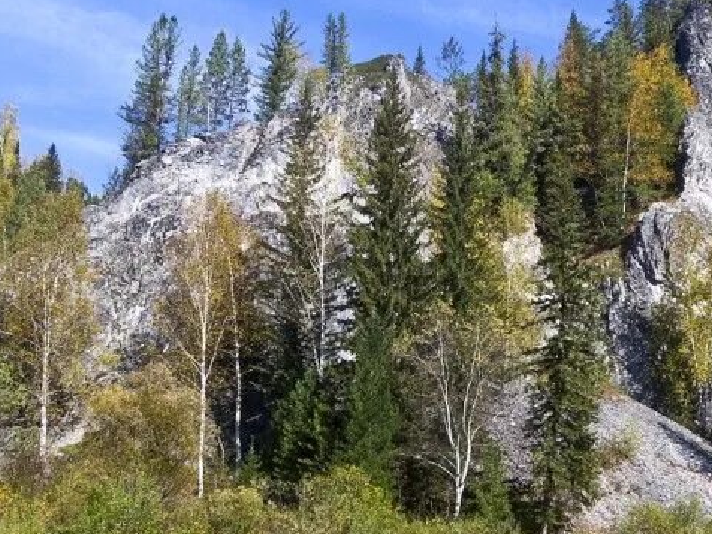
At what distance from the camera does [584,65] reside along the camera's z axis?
7375cm

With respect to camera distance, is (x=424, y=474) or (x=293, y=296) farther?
(x=293, y=296)

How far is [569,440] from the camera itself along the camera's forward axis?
115ft

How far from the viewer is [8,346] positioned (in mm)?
43610

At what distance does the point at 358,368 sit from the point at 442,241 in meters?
13.3

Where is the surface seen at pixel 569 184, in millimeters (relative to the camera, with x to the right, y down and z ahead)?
(13360, -5168, 60964)

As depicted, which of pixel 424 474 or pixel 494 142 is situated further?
pixel 494 142

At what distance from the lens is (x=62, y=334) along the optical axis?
4161 centimetres

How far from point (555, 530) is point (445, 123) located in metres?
42.6

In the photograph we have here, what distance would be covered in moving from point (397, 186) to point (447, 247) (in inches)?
153

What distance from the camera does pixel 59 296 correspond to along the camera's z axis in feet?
137

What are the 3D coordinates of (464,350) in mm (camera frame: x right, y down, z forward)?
(3864, 2978, 34597)

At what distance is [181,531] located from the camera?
90.7 ft

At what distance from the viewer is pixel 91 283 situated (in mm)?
50804

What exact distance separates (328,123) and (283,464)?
33961 millimetres

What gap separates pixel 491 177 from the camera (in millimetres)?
59208

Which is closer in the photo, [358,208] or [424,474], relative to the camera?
[424,474]

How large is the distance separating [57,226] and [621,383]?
3233 cm

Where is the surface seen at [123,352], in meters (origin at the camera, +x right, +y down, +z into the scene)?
(-11.44, 4.28, 49.72)

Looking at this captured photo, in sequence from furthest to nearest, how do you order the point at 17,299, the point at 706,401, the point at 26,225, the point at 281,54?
the point at 281,54, the point at 26,225, the point at 706,401, the point at 17,299

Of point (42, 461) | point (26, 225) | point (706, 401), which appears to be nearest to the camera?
point (42, 461)

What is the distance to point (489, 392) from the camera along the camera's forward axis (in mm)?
35276

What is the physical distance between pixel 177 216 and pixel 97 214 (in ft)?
20.6
